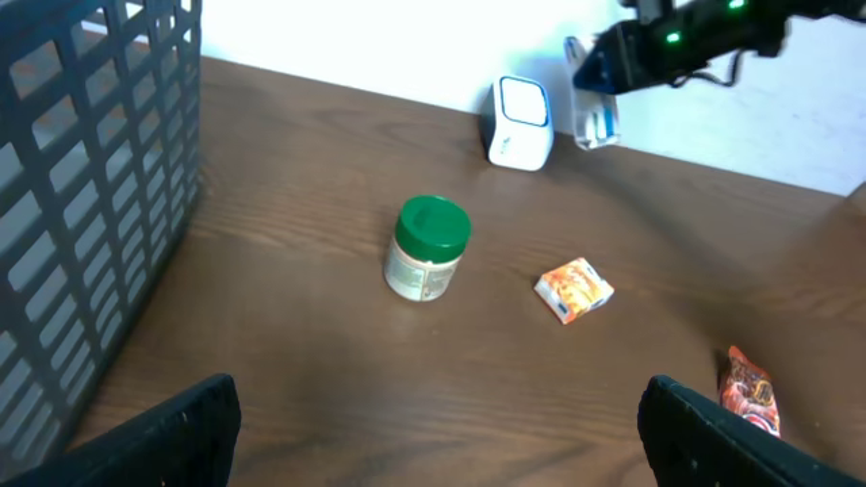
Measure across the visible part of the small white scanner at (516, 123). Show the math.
Real span ~ 13.4 cm
Edges: (508, 167), (526, 78)
Span in pixels = sqrt((526 - 508)**2 + (167 - 78)**2) = 91 px
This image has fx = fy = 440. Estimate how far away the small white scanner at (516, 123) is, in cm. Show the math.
Depth = focal length * real span / span in pixels = 440 * 13.4 / 91 = 64.8 cm
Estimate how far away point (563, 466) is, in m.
0.357
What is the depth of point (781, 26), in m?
0.349
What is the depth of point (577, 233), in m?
0.572
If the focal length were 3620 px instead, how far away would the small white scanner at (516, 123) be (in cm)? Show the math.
Depth = focal length * real span / span in pixels = 3620 * 13.4 / 91 = 533.1 cm
